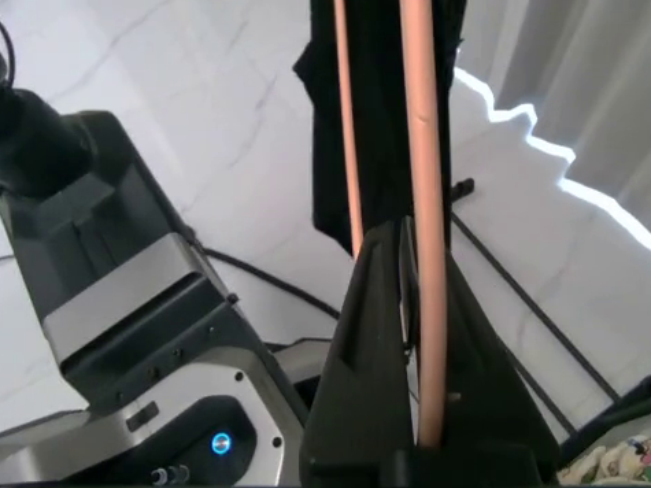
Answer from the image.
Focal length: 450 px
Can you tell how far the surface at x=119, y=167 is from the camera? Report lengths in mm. The camera is 473 millimetres from the surface at x=119, y=167.
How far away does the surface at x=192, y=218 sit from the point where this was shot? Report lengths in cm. Estimated at 137.9 centimetres.
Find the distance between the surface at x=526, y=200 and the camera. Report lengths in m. Depth: 1.284 metres.
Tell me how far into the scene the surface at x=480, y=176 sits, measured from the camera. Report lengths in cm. Estimated at 134.6 centimetres.
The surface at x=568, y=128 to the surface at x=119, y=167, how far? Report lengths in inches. It comes to 49.6 inches.
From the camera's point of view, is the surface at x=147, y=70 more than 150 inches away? no
